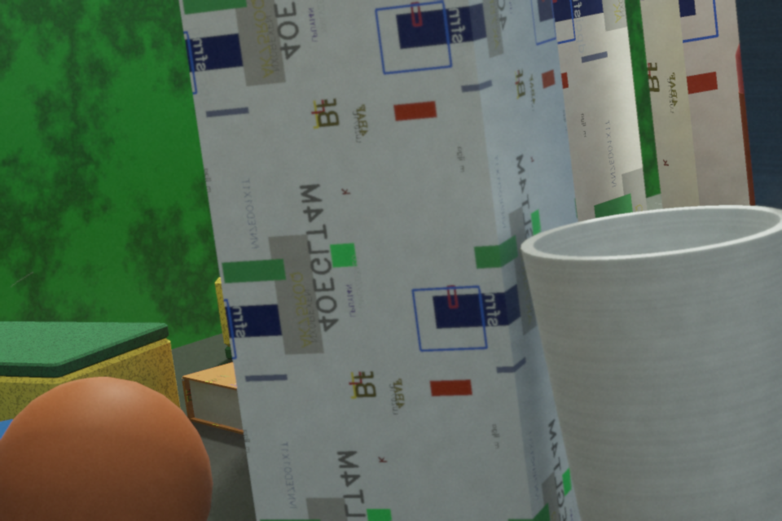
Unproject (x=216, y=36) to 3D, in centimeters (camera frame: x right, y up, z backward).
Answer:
(-4.5, 5.8, -47.6)

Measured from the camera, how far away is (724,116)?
90.0 cm

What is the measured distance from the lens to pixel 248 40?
18.62 inches

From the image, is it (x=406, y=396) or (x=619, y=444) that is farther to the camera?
(x=406, y=396)

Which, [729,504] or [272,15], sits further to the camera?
[272,15]

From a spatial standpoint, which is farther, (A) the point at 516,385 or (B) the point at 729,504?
(A) the point at 516,385

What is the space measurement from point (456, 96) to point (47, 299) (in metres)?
0.819

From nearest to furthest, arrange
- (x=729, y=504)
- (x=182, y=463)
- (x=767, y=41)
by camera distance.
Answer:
(x=729, y=504) < (x=767, y=41) < (x=182, y=463)

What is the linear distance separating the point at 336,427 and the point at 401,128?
8.3 centimetres

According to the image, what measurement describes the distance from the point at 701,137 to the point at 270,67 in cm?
46.2

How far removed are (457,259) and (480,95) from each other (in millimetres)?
42

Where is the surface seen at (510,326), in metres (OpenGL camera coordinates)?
(0.030, -0.017, -0.463)

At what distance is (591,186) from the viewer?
921 millimetres

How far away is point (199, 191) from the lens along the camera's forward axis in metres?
1.327

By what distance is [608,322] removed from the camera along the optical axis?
425mm

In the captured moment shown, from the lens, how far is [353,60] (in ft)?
1.519

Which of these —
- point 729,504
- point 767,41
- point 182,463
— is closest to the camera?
point 729,504

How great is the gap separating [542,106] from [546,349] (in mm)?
80

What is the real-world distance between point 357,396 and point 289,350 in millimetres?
22

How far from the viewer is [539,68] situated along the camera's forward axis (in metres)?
0.497

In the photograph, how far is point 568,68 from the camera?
905mm

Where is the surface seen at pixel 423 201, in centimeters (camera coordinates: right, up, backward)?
(0.8, 1.5, -46.4)

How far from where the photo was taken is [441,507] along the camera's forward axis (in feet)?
1.573
